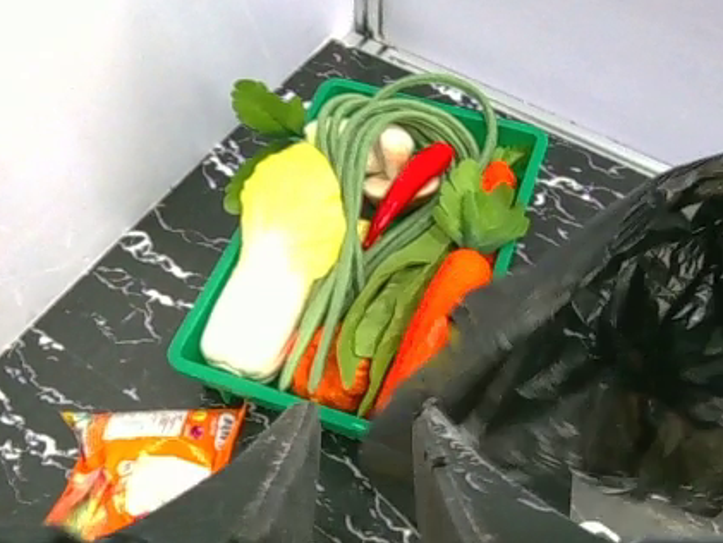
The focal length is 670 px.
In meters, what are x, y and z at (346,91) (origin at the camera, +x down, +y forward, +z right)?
(-0.192, 0.743, -0.016)

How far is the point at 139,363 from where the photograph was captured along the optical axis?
0.62m

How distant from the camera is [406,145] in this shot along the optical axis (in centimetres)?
70.3

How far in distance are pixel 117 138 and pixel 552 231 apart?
1.443 ft

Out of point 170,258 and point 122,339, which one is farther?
point 170,258

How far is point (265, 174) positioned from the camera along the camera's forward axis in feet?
2.00

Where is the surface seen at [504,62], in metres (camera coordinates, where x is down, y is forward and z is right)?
(-0.254, 0.840, 0.174)

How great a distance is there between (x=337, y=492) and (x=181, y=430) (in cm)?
13.9

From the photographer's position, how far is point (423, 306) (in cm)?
56.7

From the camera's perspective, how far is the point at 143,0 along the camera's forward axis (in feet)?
1.97

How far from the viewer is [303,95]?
824 millimetres

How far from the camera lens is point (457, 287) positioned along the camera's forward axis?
1.862 feet

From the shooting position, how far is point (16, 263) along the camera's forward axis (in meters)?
0.60

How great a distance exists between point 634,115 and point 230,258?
1.633 feet

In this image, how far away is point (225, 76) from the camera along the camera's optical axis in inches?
29.19

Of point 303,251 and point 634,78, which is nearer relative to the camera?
point 303,251

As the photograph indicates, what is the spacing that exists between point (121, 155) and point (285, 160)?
0.17m

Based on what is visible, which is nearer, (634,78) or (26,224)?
(26,224)

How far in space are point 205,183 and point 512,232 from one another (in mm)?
341

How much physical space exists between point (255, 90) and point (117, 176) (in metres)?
0.17

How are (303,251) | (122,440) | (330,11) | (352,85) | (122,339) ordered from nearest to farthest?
1. (122,440)
2. (303,251)
3. (122,339)
4. (352,85)
5. (330,11)

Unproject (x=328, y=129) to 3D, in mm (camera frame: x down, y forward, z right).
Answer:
(-135, 661, -31)

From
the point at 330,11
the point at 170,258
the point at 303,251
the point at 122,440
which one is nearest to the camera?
the point at 122,440
